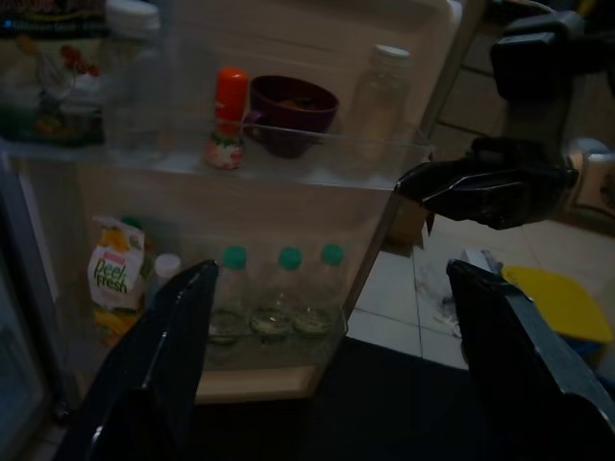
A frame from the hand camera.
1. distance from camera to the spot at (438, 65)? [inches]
Estimated at 16.7 in.
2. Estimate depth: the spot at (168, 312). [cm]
It's 7.9 cm away.
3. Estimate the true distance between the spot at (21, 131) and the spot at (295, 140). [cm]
~23.0 cm
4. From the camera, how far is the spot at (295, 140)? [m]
About 0.378 m from the camera.
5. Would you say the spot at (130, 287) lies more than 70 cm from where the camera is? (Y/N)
N
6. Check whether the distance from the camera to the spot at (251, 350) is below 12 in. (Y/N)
N
